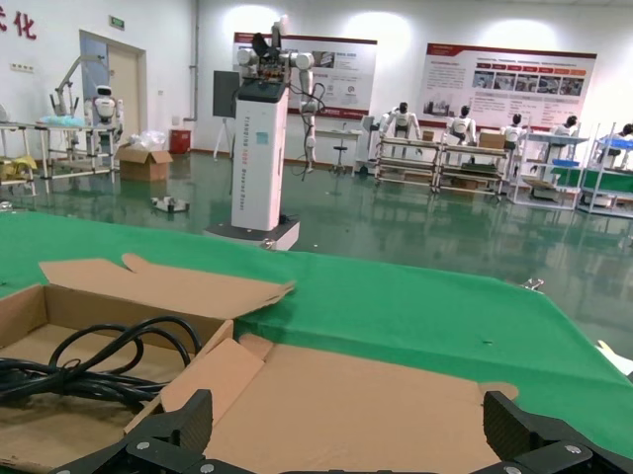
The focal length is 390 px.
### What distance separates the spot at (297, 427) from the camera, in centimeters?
33.3cm

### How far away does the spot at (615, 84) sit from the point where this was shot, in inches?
228.4in

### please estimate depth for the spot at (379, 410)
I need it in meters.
0.374m

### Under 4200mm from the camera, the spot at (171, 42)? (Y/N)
N

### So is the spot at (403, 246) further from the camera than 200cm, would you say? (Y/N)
Y

